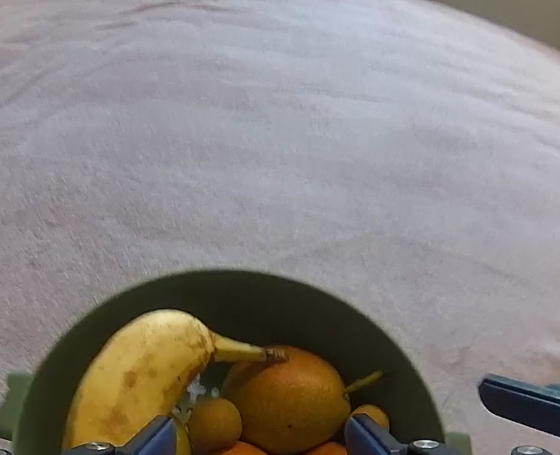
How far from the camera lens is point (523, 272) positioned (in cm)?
41.9

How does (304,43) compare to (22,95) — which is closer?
(22,95)

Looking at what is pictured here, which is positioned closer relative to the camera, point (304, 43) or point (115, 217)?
point (115, 217)

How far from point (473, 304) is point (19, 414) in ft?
1.126

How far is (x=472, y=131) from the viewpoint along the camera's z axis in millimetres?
634

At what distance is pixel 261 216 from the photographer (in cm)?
40.7

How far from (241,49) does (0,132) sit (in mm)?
389

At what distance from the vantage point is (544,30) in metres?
2.032

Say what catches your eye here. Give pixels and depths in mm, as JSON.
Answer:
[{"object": "yellow-brown pear", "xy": [290, 396], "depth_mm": 223}, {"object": "spotted banana", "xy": [131, 382], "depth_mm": 171}, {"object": "green bowl", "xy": [251, 294], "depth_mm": 253}, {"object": "pink bed cover", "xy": [258, 109], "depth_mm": 557}]

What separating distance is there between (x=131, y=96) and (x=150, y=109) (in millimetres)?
46

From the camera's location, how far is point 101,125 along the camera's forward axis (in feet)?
1.586

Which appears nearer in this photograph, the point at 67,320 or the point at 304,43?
the point at 67,320

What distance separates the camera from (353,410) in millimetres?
247

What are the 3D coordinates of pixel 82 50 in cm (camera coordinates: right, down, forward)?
(-29.2, -28.2, 64.8)

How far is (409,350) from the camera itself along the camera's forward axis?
0.326 metres

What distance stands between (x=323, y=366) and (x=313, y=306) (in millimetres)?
33

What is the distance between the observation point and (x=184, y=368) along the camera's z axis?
19.1cm

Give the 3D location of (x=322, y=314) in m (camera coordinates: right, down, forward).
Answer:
(0.023, 0.046, 0.251)
